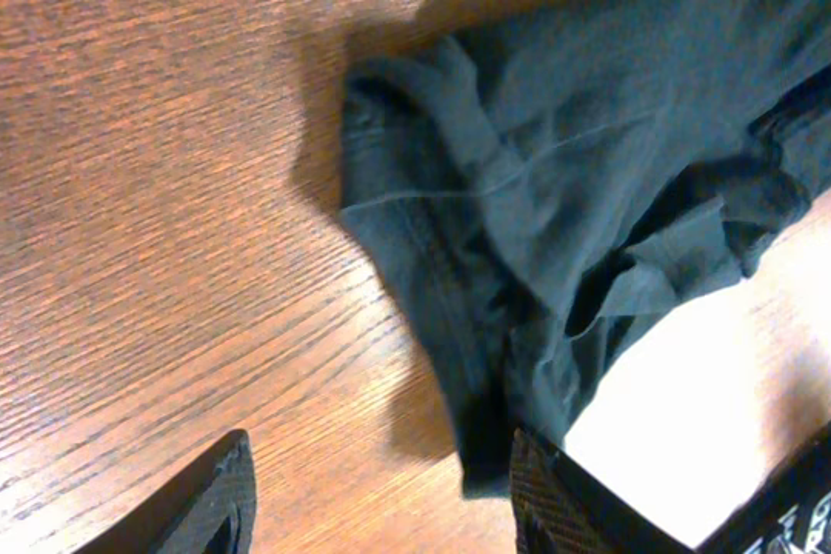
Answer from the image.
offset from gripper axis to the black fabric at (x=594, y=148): 2.7 inches to the right, then 1.5 inches up
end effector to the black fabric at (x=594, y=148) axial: 3.6 inches
